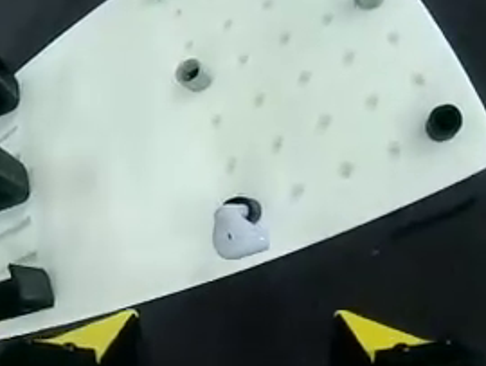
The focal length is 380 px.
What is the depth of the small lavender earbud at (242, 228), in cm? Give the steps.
True size ≈ 1.7 cm
Edge pixels: (213, 228), (265, 228)
Size in pixels = 265 − 213 = 52 px
Depth = focal length × true size / size in pixels = 380 × 1.7 / 52 = 12.4 cm
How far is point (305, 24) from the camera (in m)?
0.148
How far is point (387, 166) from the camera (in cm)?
13.2
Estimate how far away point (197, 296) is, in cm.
15.7
